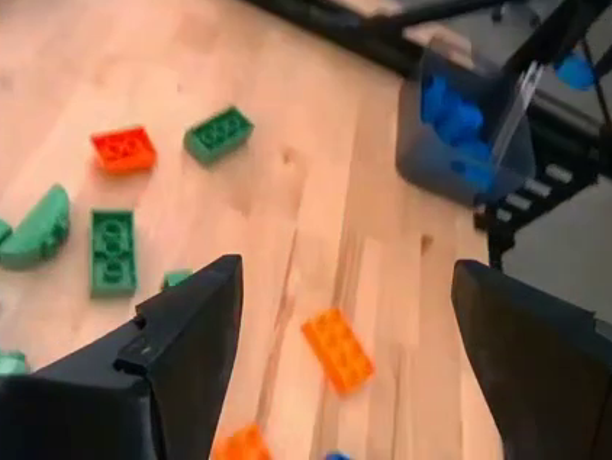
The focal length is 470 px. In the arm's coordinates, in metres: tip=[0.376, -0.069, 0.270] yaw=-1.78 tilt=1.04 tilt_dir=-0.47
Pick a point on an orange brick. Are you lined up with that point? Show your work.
Orange brick: pixel (347, 364)
Spot straight below the gripper: (156, 457)
Gap right in the image ≈ 0.135 m
Gap up in the image ≈ 0.073 m
Image right, in the arm's axes = (cos(yaw), sin(yaw)) = (cos(-1.78), sin(-1.78)) = (-0.208, -0.978)
Image up, in the arm's axes = (-sin(yaw), cos(yaw)) = (0.978, -0.208)
Move = gap right · image right + gap up · image up = 0.135 · (-0.208, -0.978) + 0.073 · (0.978, -0.208) = (0.043, -0.147) m
Goal = tip + move = (0.376, -0.069) + (0.043, -0.147) = (0.419, -0.216) m
Length of the move = √(0.043² + (-0.147)²) = 0.153 m
Lined up (within 0.02 m)? 0.153 ≥ 0.02, so no
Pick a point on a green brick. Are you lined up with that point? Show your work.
Green brick: pixel (221, 134)
Spot straight below the gripper: (156, 457)
Gap right in the image ≈ 0.004 m
Gap up in the image ≈ 0.275 m
Image right, in the arm's axes = (cos(yaw), sin(yaw)) = (cos(-1.78), sin(-1.78)) = (-0.208, -0.978)
Image up, in the arm's axes = (-sin(yaw), cos(yaw)) = (0.978, -0.208)
Move = gap right · image right + gap up · image up = 0.004 · (-0.208, -0.978) + 0.275 · (0.978, -0.208) = (0.268, -0.061) m
Goal = tip + move = (0.376, -0.069) + (0.268, -0.061) = (0.644, -0.130) m
Length of the move = √(0.268² + (-0.061)²) = 0.275 m
Lined up (within 0.02 m)? 0.275 ≥ 0.02, so no
